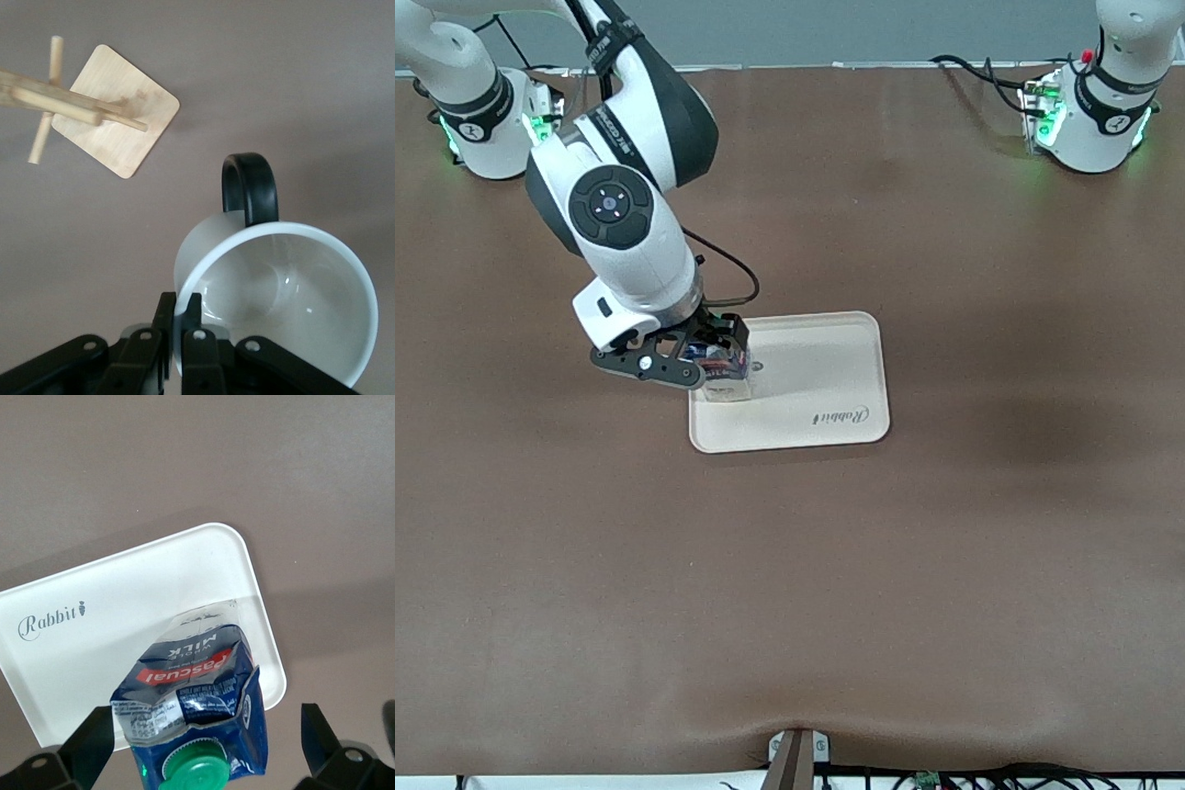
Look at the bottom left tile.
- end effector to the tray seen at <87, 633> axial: 191 mm.
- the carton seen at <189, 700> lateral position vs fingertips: Left: 7 mm.
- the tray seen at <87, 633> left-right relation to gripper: Left.
